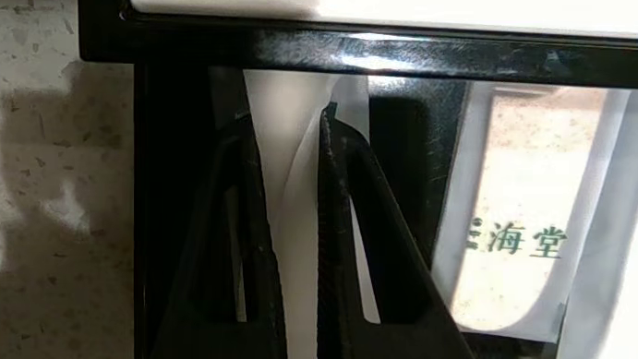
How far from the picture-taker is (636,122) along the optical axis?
15.6 cm

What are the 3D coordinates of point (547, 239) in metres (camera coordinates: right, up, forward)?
(0.059, -0.016, 0.166)

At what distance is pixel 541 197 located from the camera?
16.2cm

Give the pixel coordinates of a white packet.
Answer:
(297, 270)

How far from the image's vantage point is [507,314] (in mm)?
173

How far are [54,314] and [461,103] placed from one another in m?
0.136

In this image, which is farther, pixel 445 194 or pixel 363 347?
pixel 445 194

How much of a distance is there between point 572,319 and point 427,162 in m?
0.062

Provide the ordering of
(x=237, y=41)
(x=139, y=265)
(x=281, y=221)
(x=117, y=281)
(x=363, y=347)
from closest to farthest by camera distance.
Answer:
(x=363, y=347)
(x=237, y=41)
(x=281, y=221)
(x=139, y=265)
(x=117, y=281)

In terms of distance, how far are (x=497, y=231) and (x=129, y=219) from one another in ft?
0.337

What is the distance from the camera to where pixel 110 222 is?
6.86 inches

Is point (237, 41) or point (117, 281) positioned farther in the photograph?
point (117, 281)

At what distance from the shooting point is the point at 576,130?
15.6 centimetres

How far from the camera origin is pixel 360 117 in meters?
0.148

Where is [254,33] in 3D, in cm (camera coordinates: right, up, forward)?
(-1.2, 2.7, 11.0)

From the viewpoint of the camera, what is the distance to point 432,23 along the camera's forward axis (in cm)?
11.5

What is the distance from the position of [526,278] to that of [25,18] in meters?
0.153

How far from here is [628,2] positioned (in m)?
0.118
